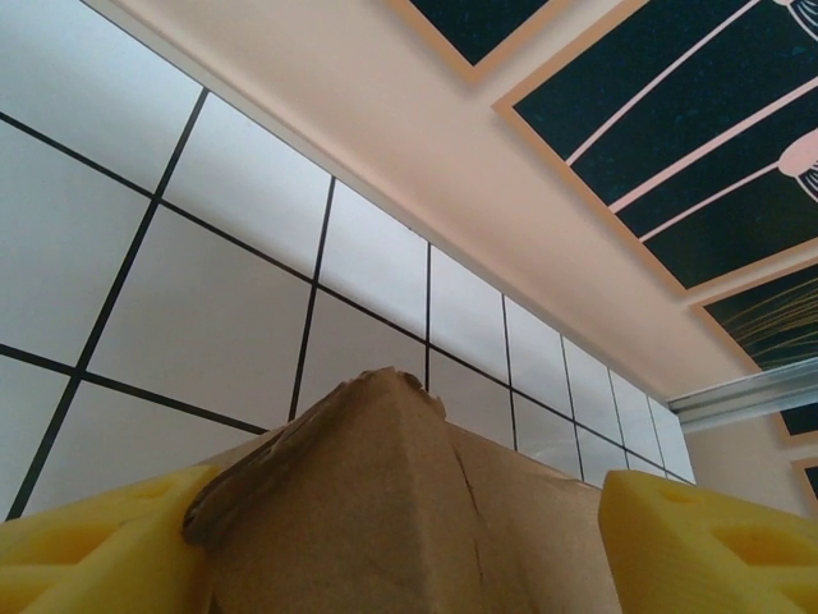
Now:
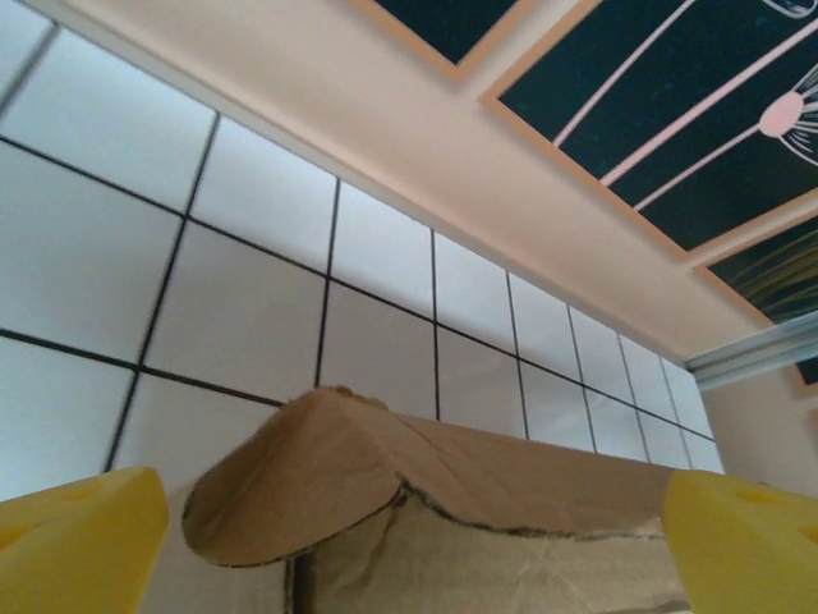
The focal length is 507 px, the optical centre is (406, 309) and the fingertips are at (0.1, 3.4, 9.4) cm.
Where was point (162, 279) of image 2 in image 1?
[122, 269]
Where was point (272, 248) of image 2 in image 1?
[254, 246]
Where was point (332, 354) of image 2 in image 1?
[313, 370]
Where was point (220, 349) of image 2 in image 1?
[183, 357]
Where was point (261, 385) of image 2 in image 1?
[229, 403]
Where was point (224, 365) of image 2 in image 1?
[186, 376]
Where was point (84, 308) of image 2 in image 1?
[17, 295]
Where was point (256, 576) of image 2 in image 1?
out of view
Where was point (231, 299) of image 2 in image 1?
[203, 300]
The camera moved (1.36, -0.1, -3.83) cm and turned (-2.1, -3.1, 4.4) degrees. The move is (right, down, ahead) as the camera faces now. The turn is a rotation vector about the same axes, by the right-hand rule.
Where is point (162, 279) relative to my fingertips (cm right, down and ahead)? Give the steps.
Match in image 1: (122, 269)
Lens distortion: small
With the camera's turn undone = (122, 269) rotated by (2.1, 3.1, -4.4) degrees = (153, 272)
Parallax in x = 153 - 162 = -9 px, too small to triangulate
Depth by eye ≈ 27.8 cm
Right of the camera = (x - centre x) * depth / focal length = (162 - 406) * 27.8 / 507 = -13.4 cm
Down from the camera = (y - centre y) * depth / focal length = (279 - 309) * 27.8 / 507 = -1.6 cm
Offset = (right, down, depth) - fingertips = (-13.4, -1.6, 27.8) - (0.1, 3.4, 9.4) = (-13.5, -5.0, 18.4) cm
Between the fingers? no
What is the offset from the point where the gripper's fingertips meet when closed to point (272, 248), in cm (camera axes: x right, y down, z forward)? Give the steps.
Match in image 1: (254, 246)
Lens distortion: small
With the camera's turn undone = (254, 246) rotated by (2.1, 3.1, -4.4) degrees = (278, 239)
Parallax in y = 239 - 248 = -9 px, too small to triangulate
Depth by eye ≈ 33.5 cm
Right of the camera = (x - centre x) * depth / focal length = (272 - 406) * 33.5 / 507 = -8.9 cm
Down from the camera = (y - centre y) * depth / focal length = (248 - 309) * 33.5 / 507 = -4.0 cm
Offset = (right, down, depth) - fingertips = (-8.9, -4.0, 33.5) - (0.1, 3.4, 9.4) = (-9.0, -7.4, 24.1) cm
Between the fingers? no
